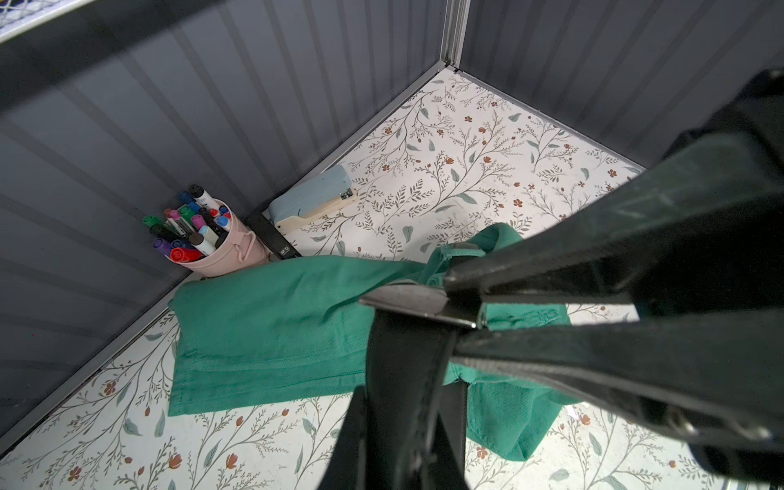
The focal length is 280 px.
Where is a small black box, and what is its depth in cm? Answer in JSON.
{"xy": [276, 237], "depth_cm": 44.1}
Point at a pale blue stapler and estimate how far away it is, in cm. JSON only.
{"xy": [313, 199], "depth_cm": 46.0}
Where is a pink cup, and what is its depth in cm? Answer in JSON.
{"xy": [220, 250], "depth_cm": 35.7}
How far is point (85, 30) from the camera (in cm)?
24.9
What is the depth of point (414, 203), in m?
0.51
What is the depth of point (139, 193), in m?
0.35
